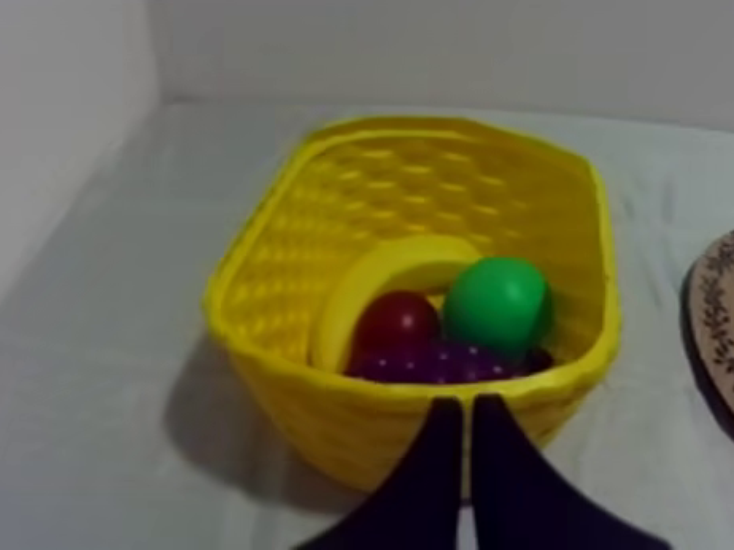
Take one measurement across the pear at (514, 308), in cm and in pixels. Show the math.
True size ≈ 5.9 cm
Opposite edges: (451, 287), (551, 320)
Size in the image = sqrt((551 - 451)^2 + (320 - 287)^2) = 105 px
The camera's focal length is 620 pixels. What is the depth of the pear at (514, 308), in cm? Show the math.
Distance = focal length * true size / size in the image = 620 * 5.9 / 105 = 34.8 cm
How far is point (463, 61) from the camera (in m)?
0.627
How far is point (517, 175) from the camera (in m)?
0.386
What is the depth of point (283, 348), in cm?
31.5
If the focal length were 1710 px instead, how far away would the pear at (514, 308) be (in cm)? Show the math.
Distance = focal length * true size / size in the image = 1710 * 5.9 / 105 = 96.1 cm
